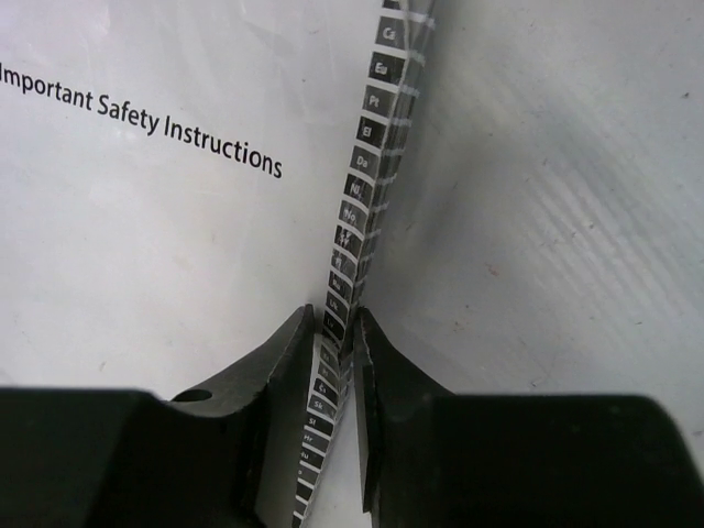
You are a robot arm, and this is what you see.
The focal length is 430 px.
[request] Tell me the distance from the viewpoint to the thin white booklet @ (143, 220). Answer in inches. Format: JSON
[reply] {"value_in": 6.7}
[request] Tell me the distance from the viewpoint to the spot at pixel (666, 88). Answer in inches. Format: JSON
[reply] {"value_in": 4.2}
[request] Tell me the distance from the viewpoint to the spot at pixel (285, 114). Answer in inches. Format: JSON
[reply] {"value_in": 5.5}
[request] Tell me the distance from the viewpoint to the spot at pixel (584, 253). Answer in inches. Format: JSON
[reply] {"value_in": 4.9}
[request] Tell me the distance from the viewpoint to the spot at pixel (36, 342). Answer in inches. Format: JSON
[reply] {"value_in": 8.2}
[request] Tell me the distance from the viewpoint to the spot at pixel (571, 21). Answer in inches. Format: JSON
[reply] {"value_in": 4.1}
